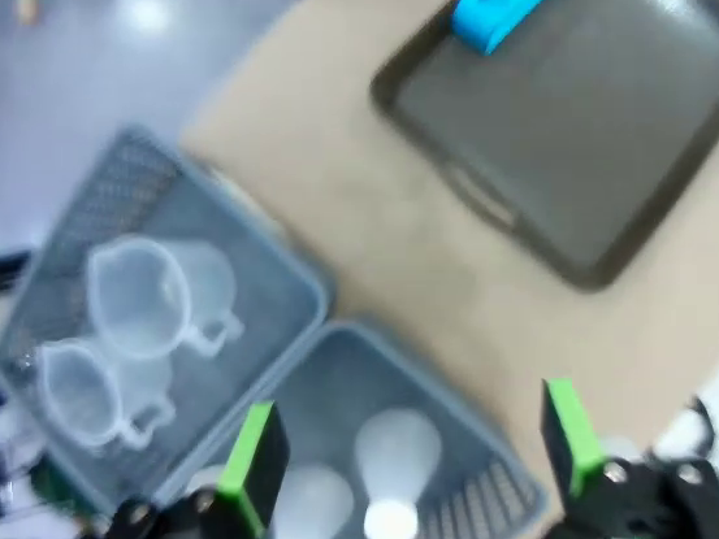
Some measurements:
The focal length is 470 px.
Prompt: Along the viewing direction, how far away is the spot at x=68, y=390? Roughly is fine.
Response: About 0.38 metres.

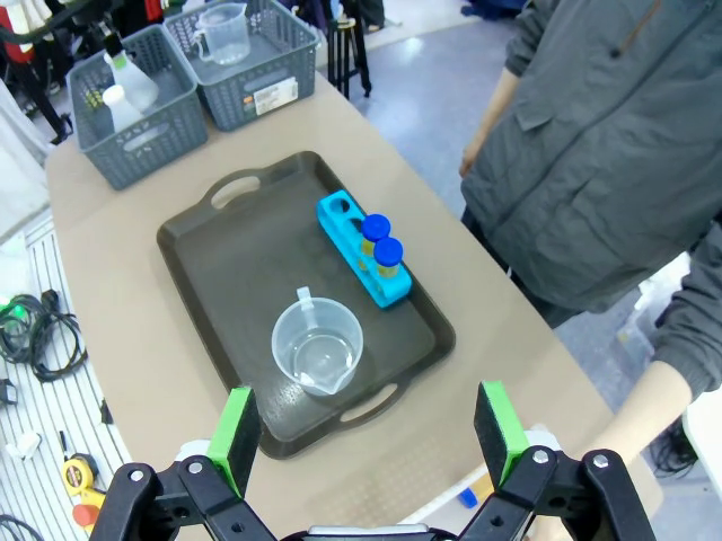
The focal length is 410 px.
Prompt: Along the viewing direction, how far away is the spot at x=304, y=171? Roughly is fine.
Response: About 0.65 metres.

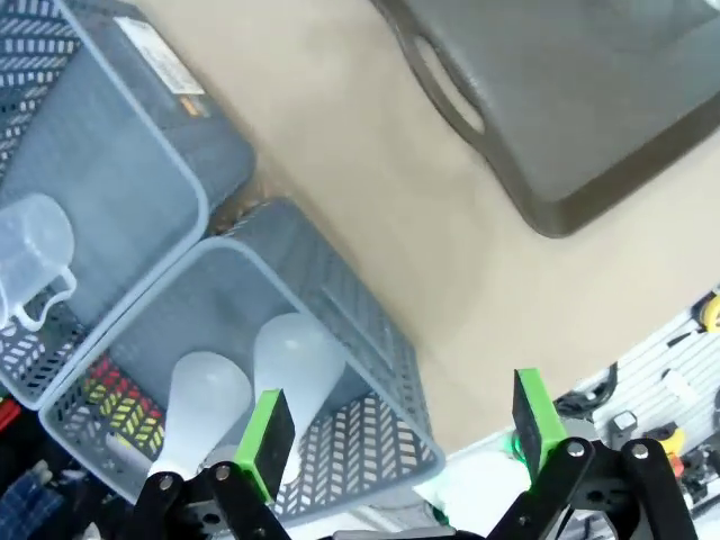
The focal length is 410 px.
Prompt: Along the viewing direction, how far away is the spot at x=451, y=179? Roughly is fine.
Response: About 0.31 metres.

